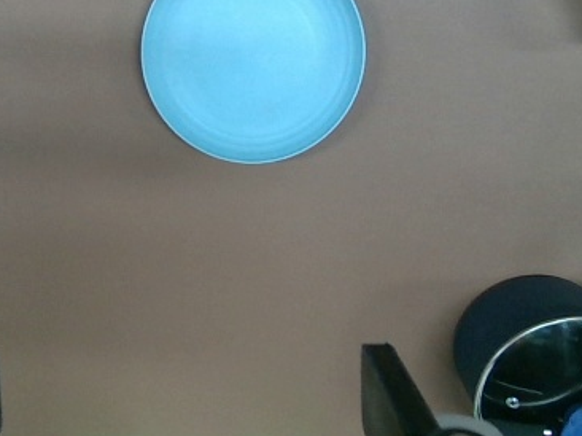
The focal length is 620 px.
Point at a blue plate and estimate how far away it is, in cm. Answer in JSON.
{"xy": [252, 51], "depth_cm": 56.4}
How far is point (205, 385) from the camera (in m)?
0.661
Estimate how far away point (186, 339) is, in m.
0.647
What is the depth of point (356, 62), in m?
0.553
